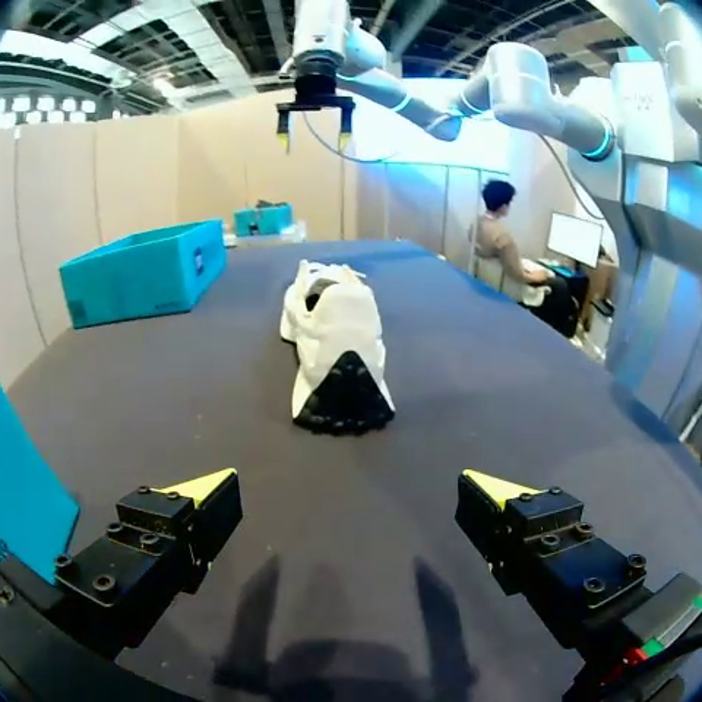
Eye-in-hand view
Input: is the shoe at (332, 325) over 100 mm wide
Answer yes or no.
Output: No.
